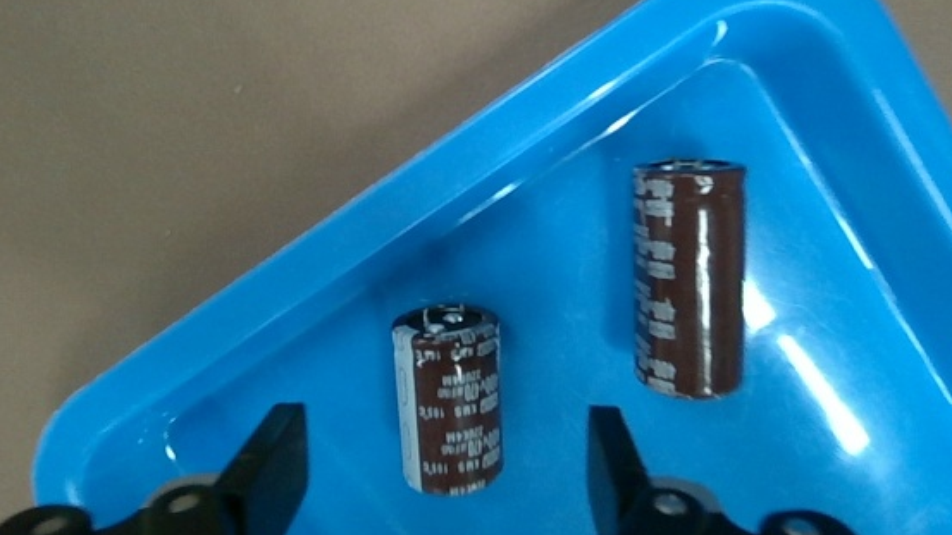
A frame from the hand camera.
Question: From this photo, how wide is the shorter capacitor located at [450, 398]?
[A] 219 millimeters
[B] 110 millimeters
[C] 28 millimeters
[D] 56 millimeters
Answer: [C]

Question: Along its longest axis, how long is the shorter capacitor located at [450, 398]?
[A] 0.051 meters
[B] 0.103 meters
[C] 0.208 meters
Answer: [A]

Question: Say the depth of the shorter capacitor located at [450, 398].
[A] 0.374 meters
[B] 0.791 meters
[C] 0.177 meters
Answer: [C]

